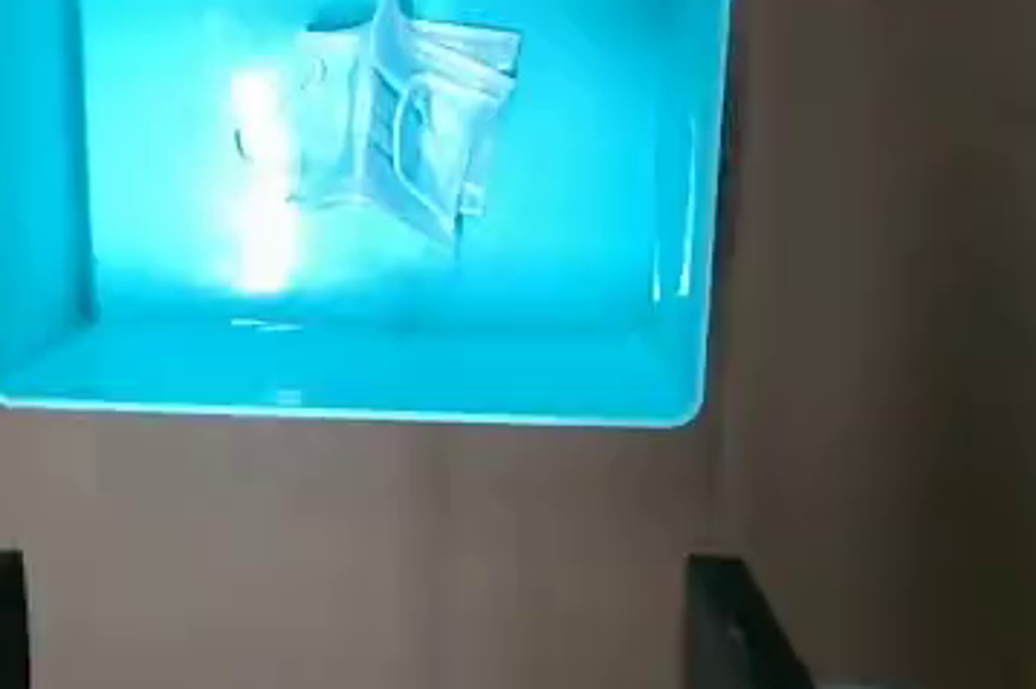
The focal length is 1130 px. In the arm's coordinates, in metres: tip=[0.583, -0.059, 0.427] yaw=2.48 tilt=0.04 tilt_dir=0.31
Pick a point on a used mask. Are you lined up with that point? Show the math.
Used mask: pixel (412, 114)
Spot straight below the gripper: (437, 178)
Offset right in the picture ≈ -0.012 m
Offset up in the picture ≈ 0.032 m
Picture right, in the arm's axes = (cos(yaw), sin(yaw)) = (cos(2.48), sin(2.48)) = (-0.789, 0.614)
Picture up, in the arm's axes = (-sin(yaw), cos(yaw)) = (-0.614, -0.789)
Move = offset right × picture right + offset up × picture up = -0.012 × (-0.789, 0.614) + 0.032 × (-0.614, -0.789) = (-0.010, -0.033) m
New position = tip + move = (0.583, -0.059) + (-0.010, -0.033) = (0.573, -0.092) m
Distance to move = √((-0.010)² + (-0.033)²) = 0.034 m
Lined up (within 0.02 m)? 0.034 ≥ 0.02, so no
